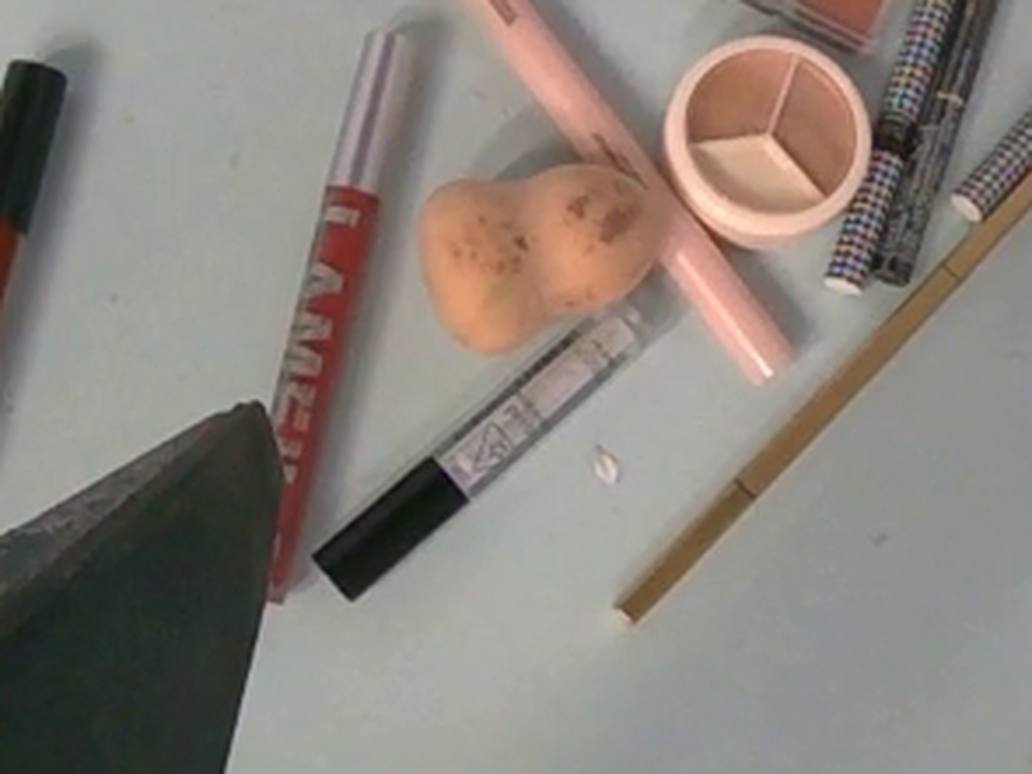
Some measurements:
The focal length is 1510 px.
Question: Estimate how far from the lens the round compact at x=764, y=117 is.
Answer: around 36 centimetres

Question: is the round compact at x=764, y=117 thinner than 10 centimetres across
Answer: yes

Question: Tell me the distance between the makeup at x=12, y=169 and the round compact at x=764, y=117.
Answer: around 17 centimetres

